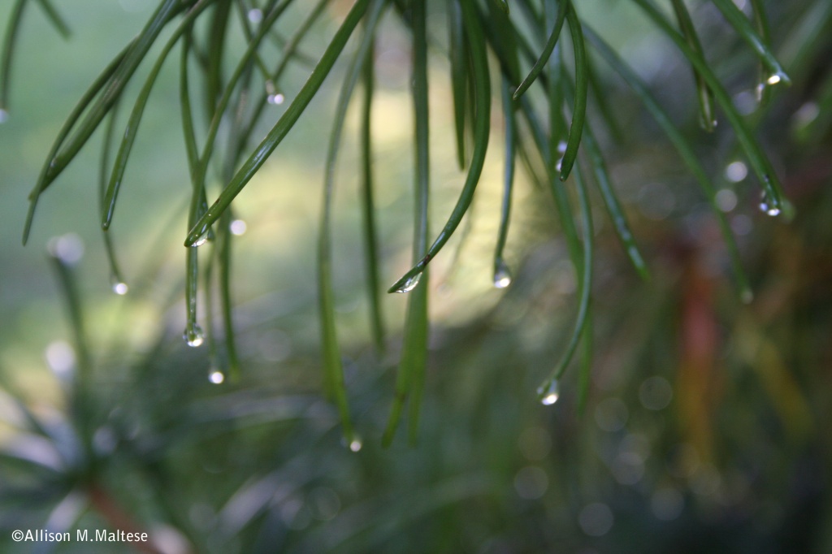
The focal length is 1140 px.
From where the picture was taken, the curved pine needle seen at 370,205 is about 16.6cm away.
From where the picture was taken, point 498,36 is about 15.9cm away.
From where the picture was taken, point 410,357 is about 14.9cm away.
